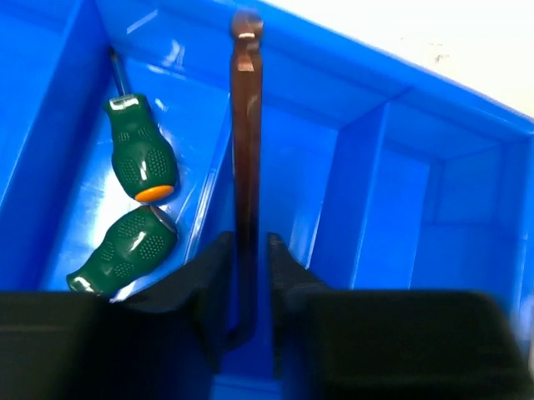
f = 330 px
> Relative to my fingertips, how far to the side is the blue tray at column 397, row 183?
Right by 0.108 metres
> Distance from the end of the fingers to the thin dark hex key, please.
~0.096 metres
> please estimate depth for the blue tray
~0.248 metres
